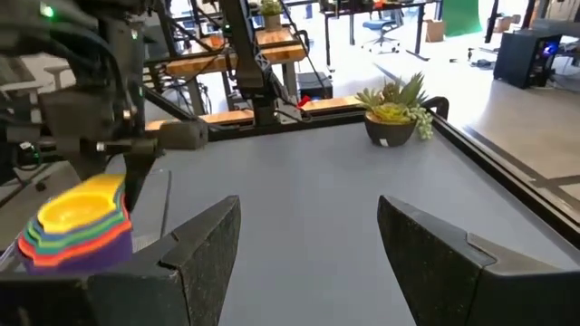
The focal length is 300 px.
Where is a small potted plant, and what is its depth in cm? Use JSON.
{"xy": [395, 116], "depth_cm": 55.4}
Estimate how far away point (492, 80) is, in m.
3.271
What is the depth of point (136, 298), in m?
0.043
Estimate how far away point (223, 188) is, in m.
0.539
